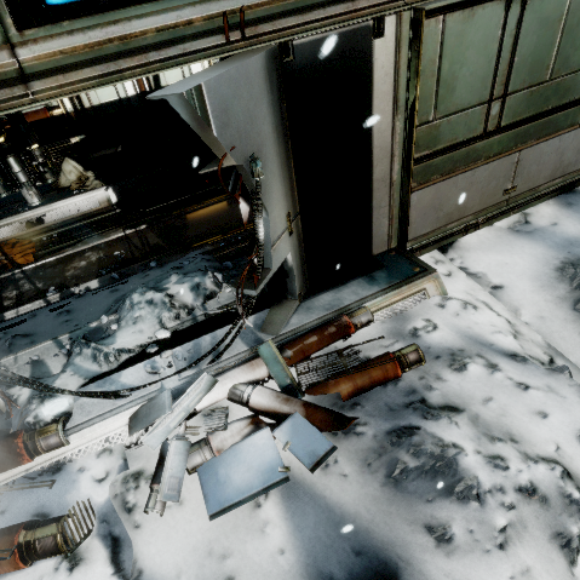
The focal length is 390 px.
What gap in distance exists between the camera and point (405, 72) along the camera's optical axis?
14.4 feet

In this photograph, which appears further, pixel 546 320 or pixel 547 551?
pixel 546 320

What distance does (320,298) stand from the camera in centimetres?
500

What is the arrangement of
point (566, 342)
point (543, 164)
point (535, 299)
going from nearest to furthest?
point (566, 342) → point (535, 299) → point (543, 164)

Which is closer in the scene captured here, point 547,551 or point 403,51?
point 547,551

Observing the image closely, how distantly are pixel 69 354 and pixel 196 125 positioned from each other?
11.4ft

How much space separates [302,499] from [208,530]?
0.88 meters

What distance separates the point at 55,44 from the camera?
10.7ft

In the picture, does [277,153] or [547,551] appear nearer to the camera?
[547,551]

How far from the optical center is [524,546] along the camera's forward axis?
273cm

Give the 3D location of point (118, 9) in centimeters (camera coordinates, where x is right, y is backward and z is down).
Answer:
(-148, -345, -239)

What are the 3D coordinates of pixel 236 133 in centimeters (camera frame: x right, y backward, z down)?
(-43, -316, -122)

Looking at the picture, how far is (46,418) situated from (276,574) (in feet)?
8.89

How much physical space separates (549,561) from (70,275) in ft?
25.8

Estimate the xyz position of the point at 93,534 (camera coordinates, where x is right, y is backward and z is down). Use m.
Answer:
(-1.76, -3.23, 2.20)

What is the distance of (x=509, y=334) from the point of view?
4.45 metres

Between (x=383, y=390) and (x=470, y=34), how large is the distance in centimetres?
380

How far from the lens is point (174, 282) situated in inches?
221

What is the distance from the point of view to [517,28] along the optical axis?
458cm

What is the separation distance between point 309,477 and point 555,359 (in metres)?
3.12

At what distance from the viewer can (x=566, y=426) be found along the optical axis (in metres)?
3.28

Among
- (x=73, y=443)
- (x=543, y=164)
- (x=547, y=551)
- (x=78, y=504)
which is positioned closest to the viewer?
(x=547, y=551)

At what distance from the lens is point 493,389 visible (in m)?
3.67
